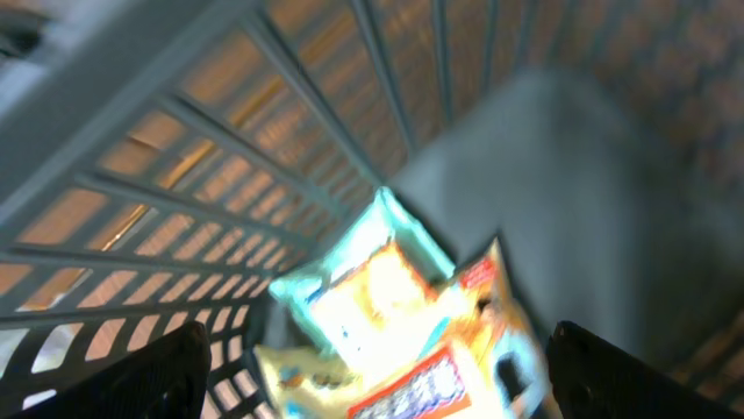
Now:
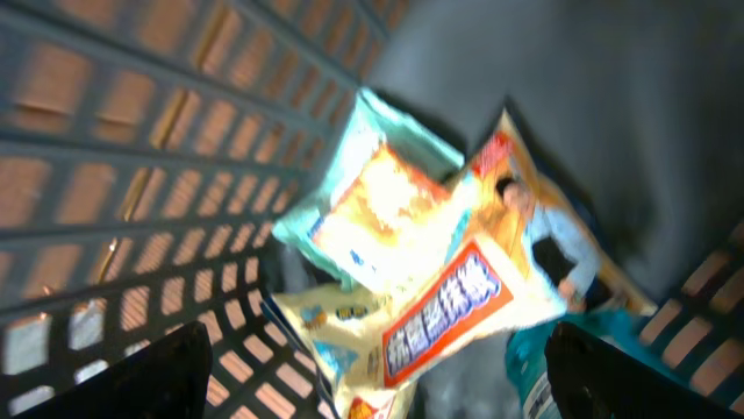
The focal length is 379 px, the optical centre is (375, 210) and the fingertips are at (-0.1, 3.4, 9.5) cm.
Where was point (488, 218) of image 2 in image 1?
[466, 328]
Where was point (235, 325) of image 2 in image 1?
[214, 365]
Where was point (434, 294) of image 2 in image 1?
[405, 384]
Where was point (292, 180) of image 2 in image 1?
[292, 244]
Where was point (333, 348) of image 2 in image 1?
[302, 411]
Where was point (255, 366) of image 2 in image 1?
[223, 410]
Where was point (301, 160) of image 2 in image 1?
[306, 228]
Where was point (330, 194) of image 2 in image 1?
[333, 269]
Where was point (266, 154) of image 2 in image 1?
[281, 218]
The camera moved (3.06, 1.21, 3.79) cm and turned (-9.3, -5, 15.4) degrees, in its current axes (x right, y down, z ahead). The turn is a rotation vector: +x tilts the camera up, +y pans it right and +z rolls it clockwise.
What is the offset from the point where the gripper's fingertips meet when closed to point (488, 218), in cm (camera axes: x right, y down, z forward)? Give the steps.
Same point in image 1: (466, 328)
Lens distortion: small
Corrected for the turn = (466, 328) rotated by (9.3, 5, -15.4) degrees = (518, 234)
Parallax in x = 518 − 488 = 30 px
Pixels from centre = 518 − 375 = 143 px
Depth = (focal length × move right − pixels from centre × move ahead) ÷ parallax = (379 × 3.06 − 143 × 3.79) ÷ 30 = (1159.74 − 541.97) ÷ 30 = 617.77 ÷ 30 = 20.6 cm
Right of the camera = (x − centre x) × depth ÷ focal length = (488 − 375) × 20.6 ÷ 379 = 6.1 cm
Down from the camera = (y − centre y) × depth ÷ focal length = (218 − 210) × 20.6 ÷ 379 = 0.4 cm
From the fingertips = (right, down, depth) − fingertips = (6.1, 0.4, 20.6) − (-0.1, 3.4, 9.5) = (6.2, -3.0, 11.1) cm
Between the fingers? no
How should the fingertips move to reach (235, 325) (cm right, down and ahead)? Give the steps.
Same point in image 1: (214, 365)
Lens distortion: small
Corrected for the turn = (214, 365) rotated by (9.3, 5, -15.4) degrees = (294, 324)
Parallax in x = 294 − 235 = 59 px
Pixels from centre = 294 − 375 = -81 px
Depth = (focal length × move right − pixels from centre × move ahead) ÷ parallax = (379 × 3.06 − (-81) × 3.79) ÷ 59 = (1159.74 − (-306.99)) ÷ 59 = 1466.73 ÷ 59 = 24.9 cm
Right of the camera = (x − centre x) × depth ÷ focal length = (235 − 375) × 24.9 ÷ 379 = -9.2 cm
Down from the camera = (y − centre y) × depth ÷ focal length = (325 − 210) × 24.9 ÷ 379 = 7.6 cm
From the fingertips = (right, down, depth) − fingertips = (-9.2, 7.6, 24.9) − (-0.1, 3.4, 9.5) = (-9.1, 4.2, 15.4) cm
Between the fingers? no
